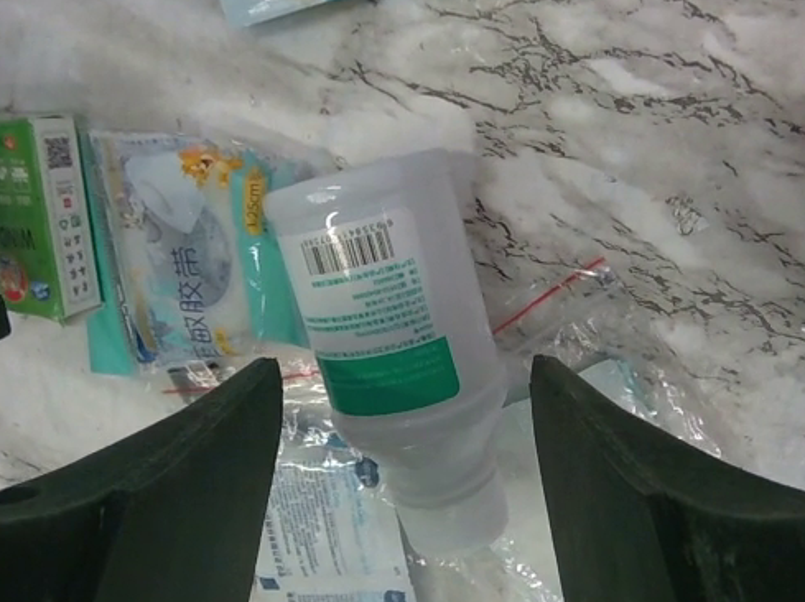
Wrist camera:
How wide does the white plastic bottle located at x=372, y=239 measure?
40mm
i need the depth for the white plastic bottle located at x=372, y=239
136mm
